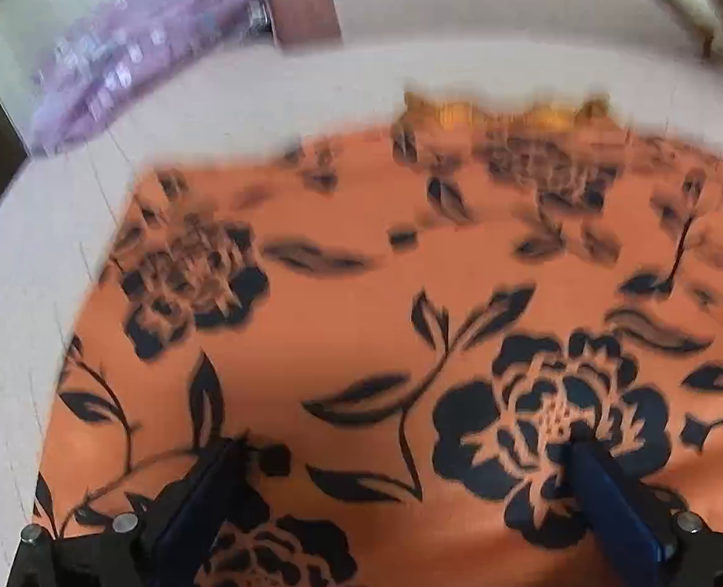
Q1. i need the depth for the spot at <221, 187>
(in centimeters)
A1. Around 20.1 cm.

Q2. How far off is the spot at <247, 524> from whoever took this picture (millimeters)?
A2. Around 94 mm.

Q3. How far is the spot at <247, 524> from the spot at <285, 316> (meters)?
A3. Around 0.072 m.

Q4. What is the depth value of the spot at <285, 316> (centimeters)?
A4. Around 13.6 cm.

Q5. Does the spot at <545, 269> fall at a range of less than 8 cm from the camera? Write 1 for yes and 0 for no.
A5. 0

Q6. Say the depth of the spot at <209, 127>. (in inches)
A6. Around 12.3 in.

